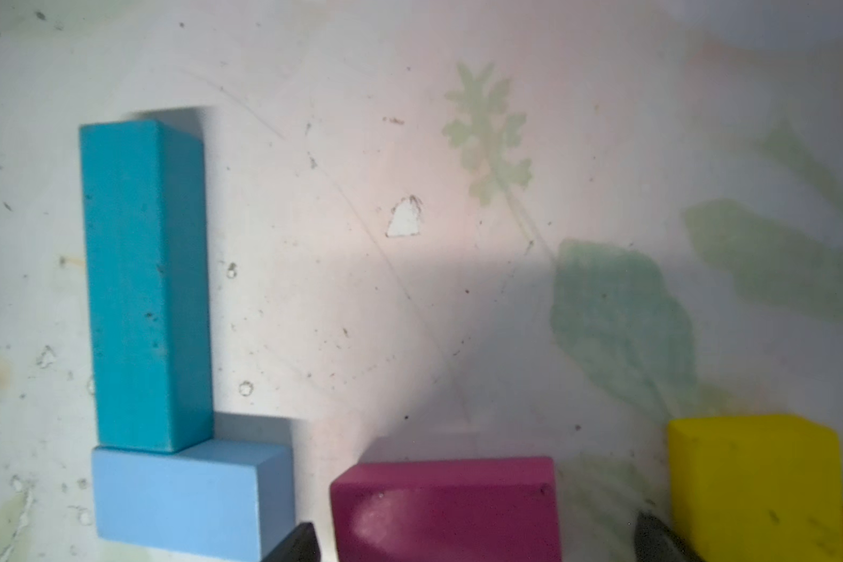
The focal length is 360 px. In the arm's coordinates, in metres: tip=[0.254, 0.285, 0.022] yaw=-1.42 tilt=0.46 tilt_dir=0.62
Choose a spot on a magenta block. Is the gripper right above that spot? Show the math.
Magenta block: pixel (446, 527)
Spot straight below the gripper: (481, 530)
Offset right in the image ~ -0.008 m
Offset up in the image ~ 0.003 m
Image right, in the arm's axes = (cos(yaw), sin(yaw)) = (cos(-1.42), sin(-1.42)) = (0.150, -0.989)
Image up, in the arm's axes = (-sin(yaw), cos(yaw)) = (0.989, 0.150)
Move = offset right * image right + offset up * image up = -0.008 * (0.150, -0.989) + 0.003 * (0.989, 0.150) = (0.002, 0.008) m
New position = tip + move = (0.254, 0.285) + (0.002, 0.008) = (0.256, 0.293) m
Distance to move = sqrt(0.002**2 + 0.008**2) = 0.008 m
Lined up (within 0.02 m)? 0.008 < 0.02, so yes
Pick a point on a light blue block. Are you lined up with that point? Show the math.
Light blue block: pixel (177, 495)
Spot straight below the gripper: (481, 530)
Offset right in the image ~ -0.088 m
Offset up in the image ~ 0.002 m
Image right, in the arm's axes = (cos(yaw), sin(yaw)) = (cos(-1.42), sin(-1.42)) = (0.150, -0.989)
Image up, in the arm's axes = (-sin(yaw), cos(yaw)) = (0.989, 0.150)
Move = offset right * image right + offset up * image up = -0.088 * (0.150, -0.989) + 0.002 * (0.989, 0.150) = (-0.011, 0.087) m
New position = tip + move = (0.254, 0.285) + (-0.011, 0.087) = (0.243, 0.372) m
Distance to move = sqrt((-0.011)**2 + 0.087**2) = 0.088 m
Lined up (within 0.02 m)? 0.088 >= 0.02, so no
